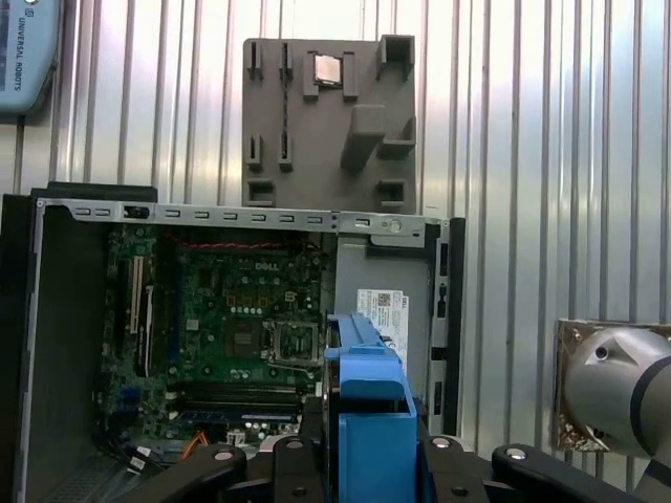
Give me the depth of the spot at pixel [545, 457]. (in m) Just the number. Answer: 0.108
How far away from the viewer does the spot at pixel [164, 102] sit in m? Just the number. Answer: 0.497
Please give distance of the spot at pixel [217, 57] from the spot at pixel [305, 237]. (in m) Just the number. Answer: 0.265
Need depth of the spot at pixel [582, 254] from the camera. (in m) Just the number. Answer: 0.519
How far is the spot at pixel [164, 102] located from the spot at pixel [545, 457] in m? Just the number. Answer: 0.526
